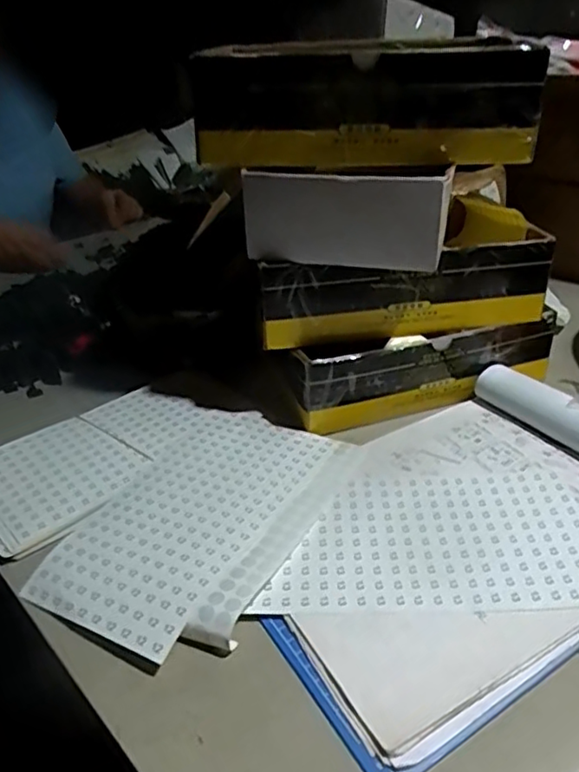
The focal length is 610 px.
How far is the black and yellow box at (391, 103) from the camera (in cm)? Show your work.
Edges: (193, 108), (541, 101)
Real size ≈ 24.5 cm
Size in pixels = √((541 − 193)² + (108 − 101)²) = 348 px
Distance = focal length × real size ÷ size in pixels = 610 × 24.5 ÷ 348 = 42.9 cm
